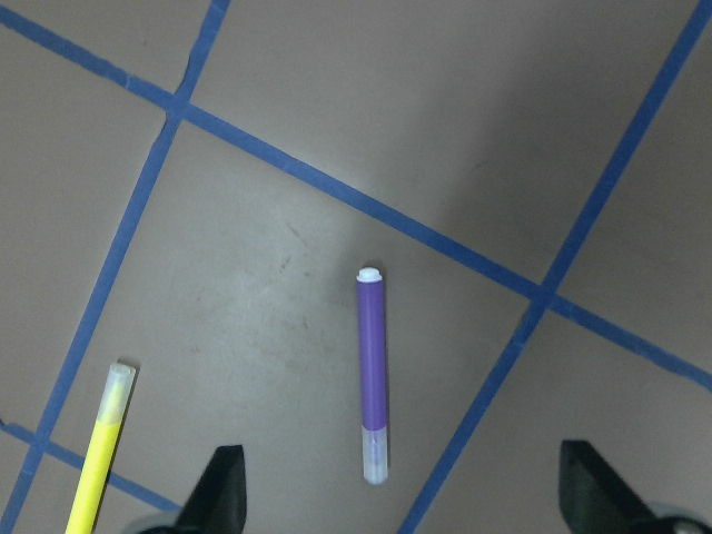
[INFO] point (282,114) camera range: 30.0 cm
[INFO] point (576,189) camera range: 29.9 cm
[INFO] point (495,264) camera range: 30.9 cm
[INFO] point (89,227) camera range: 31.8 cm
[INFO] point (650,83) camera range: 28.7 cm
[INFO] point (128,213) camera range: 31.5 cm
